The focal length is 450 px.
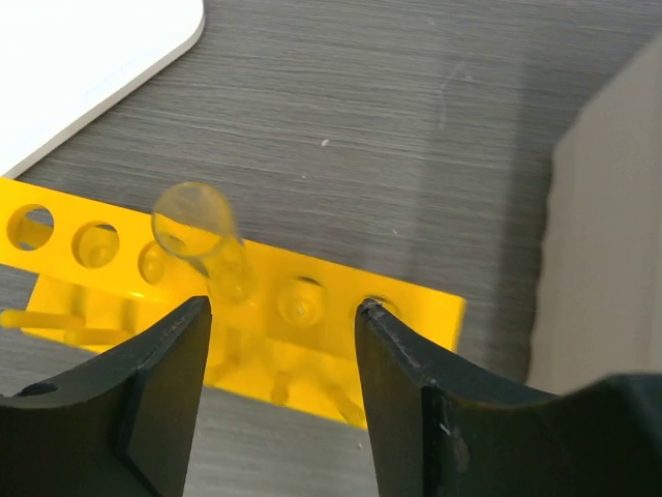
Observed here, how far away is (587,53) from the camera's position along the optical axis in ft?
1.087

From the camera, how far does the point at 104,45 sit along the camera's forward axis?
0.989ft

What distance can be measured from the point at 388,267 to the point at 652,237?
140mm

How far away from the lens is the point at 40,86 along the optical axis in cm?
29.3

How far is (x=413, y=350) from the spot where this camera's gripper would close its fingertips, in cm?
6.1

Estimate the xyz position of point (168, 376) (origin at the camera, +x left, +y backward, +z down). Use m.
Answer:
(0.036, -0.094, 0.028)

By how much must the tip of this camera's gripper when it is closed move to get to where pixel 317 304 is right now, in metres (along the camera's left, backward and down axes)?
(-0.011, -0.043, 0.004)

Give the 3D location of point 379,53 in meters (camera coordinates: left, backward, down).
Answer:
(-0.033, -0.320, -0.137)

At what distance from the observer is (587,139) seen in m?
0.260

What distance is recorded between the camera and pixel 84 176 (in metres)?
0.286

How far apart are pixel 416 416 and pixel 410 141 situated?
0.252 m

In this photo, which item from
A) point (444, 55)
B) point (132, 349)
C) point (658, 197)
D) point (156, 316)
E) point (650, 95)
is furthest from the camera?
point (444, 55)

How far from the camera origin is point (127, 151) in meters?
0.292

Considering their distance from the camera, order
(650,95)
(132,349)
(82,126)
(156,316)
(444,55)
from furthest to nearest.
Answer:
(444,55) > (82,126) > (156,316) > (650,95) > (132,349)

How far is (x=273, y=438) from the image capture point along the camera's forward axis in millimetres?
263

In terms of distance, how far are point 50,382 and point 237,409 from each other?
0.669ft

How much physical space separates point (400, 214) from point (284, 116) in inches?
4.05

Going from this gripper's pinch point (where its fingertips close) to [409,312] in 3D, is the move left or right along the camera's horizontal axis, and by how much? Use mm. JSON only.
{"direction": "right", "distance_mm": 50}

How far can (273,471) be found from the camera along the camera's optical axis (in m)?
0.259

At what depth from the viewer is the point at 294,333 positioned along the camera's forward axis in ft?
0.619

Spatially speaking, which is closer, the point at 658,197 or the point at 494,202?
the point at 658,197

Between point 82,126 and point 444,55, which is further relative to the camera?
point 444,55

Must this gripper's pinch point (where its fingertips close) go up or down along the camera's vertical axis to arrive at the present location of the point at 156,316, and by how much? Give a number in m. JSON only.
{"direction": "down", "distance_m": 0.021}

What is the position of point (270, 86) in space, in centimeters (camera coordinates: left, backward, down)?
(4.2, -30.9, -11.2)

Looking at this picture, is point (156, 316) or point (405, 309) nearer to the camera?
point (405, 309)

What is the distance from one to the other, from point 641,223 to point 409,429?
0.517ft

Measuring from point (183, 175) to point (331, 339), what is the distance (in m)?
0.167
